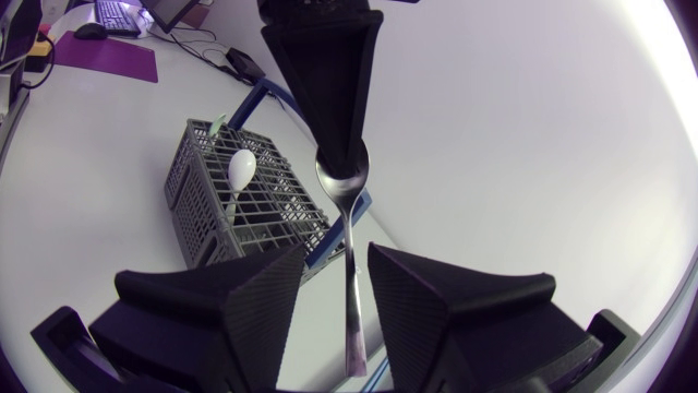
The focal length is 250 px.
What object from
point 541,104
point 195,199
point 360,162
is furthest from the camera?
point 541,104

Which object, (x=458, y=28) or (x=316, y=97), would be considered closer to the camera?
(x=316, y=97)

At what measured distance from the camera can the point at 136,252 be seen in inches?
8.12

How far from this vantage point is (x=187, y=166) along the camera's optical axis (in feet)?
0.819

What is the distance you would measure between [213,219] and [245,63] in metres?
0.941

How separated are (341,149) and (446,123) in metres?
0.649

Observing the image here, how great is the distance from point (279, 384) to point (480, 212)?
63.5 centimetres

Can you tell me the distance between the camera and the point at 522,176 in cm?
55.0

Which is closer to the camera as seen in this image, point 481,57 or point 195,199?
point 195,199

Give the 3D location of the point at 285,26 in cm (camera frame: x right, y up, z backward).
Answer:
(-2.1, 6.2, -8.2)

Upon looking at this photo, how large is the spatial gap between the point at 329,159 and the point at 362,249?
0.491m

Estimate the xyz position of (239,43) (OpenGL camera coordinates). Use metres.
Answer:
(-0.584, 0.827, -1.202)

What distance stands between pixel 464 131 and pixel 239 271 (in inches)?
28.19

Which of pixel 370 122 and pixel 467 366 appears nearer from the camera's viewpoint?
pixel 467 366

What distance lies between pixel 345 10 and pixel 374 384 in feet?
1.364

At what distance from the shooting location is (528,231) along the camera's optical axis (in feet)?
1.759

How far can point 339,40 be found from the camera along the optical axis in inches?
3.82

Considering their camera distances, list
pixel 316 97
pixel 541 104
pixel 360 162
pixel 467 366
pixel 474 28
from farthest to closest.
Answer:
pixel 474 28 > pixel 541 104 > pixel 360 162 > pixel 316 97 > pixel 467 366

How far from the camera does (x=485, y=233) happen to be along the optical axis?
60.4cm

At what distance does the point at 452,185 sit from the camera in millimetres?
658

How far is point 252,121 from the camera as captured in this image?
27.00 inches

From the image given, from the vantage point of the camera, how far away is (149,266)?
20.8cm

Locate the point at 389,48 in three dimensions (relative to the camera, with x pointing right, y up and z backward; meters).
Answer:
(0.175, 0.465, -0.749)
